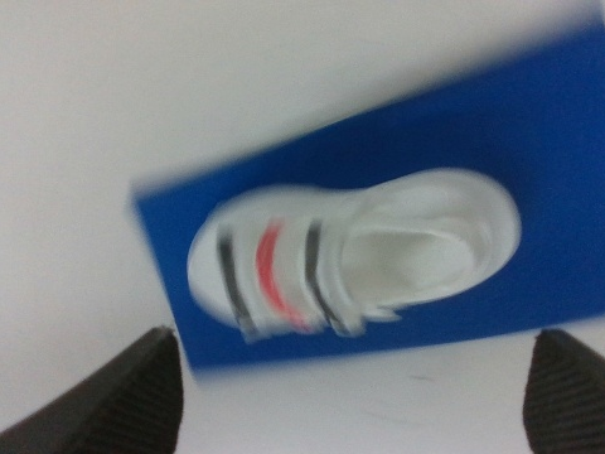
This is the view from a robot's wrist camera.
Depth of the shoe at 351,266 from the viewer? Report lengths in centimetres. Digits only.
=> 21.1
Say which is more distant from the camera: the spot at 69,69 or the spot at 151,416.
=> spot at 69,69
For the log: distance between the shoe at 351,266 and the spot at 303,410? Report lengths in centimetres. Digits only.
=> 8.0
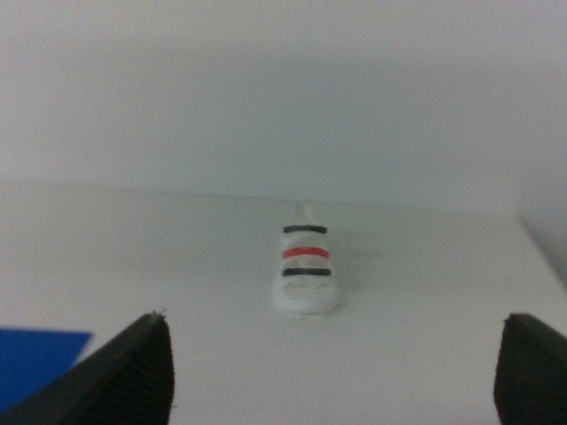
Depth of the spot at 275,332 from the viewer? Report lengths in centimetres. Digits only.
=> 41.2
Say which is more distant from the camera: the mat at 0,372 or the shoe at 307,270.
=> shoe
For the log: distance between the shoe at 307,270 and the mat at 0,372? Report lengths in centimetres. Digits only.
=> 23.2
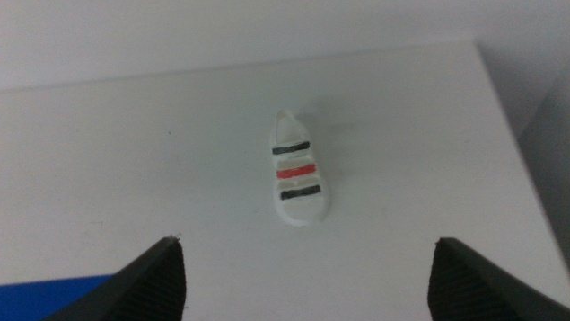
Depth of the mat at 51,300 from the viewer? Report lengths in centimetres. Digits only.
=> 39.7
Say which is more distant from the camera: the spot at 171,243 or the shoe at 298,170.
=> shoe at 298,170
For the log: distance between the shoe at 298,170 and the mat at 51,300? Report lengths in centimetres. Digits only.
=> 27.8
